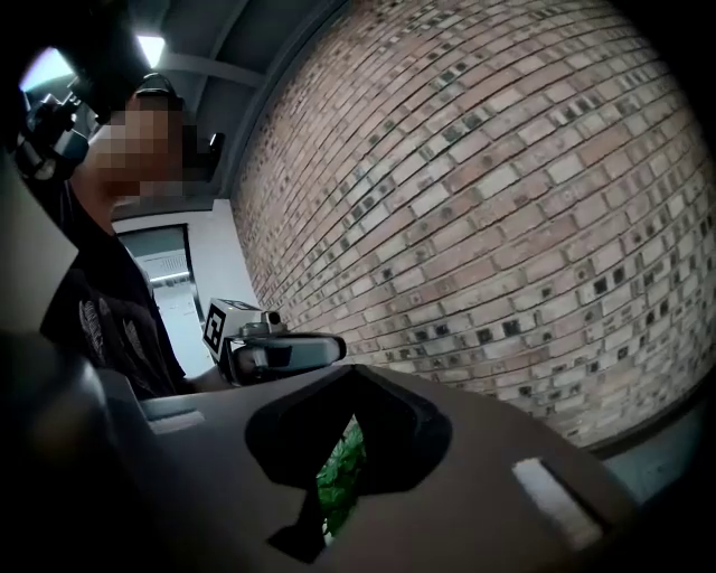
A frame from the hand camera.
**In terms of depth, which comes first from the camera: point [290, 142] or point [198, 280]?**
Point [290, 142]

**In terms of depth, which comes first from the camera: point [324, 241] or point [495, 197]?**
Point [495, 197]

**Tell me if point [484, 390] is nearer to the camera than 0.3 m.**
No

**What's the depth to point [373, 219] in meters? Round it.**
0.57 m

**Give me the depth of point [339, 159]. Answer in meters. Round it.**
0.60 m

